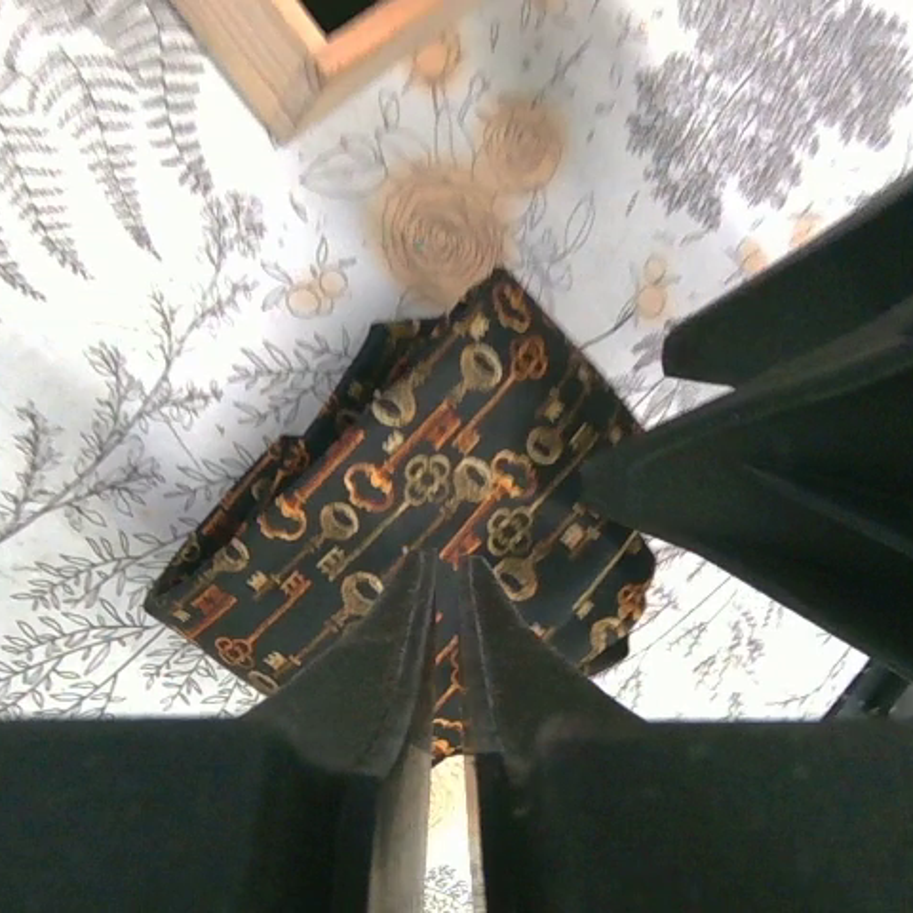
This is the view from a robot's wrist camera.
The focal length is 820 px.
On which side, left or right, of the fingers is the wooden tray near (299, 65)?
Left, that's it.

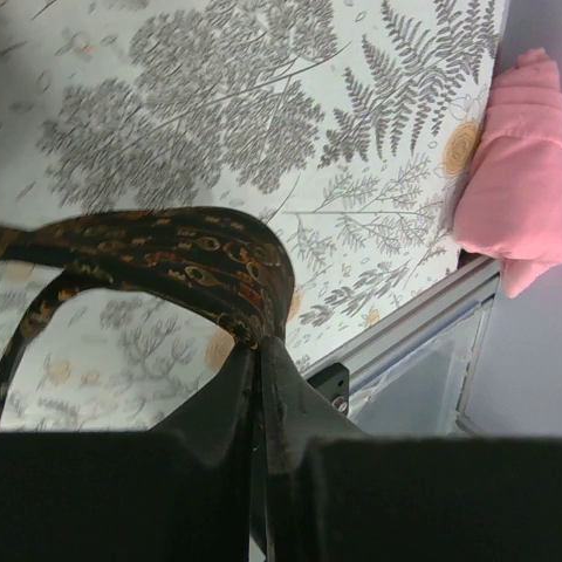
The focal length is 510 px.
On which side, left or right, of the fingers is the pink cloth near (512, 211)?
Right, that's it.

